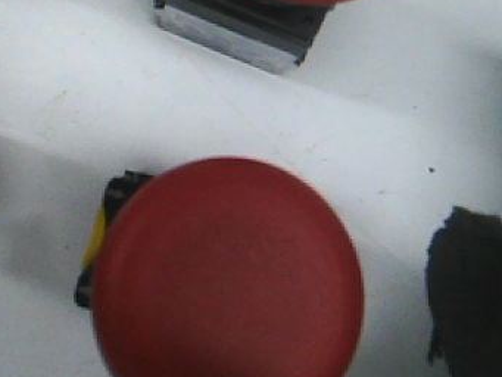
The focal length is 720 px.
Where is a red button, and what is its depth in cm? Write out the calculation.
Pixel: (228, 290)
Endpoints: (93, 300), (362, 300)
Span in pixels = 362 - 93 = 269 px
True span: about 3.8 cm
Depth = focal length * true span / span in pixels = 720 * 3.8 / 269 = 10.2 cm
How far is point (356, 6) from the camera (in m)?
0.190
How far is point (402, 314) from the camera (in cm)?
17.9
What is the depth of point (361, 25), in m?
0.189
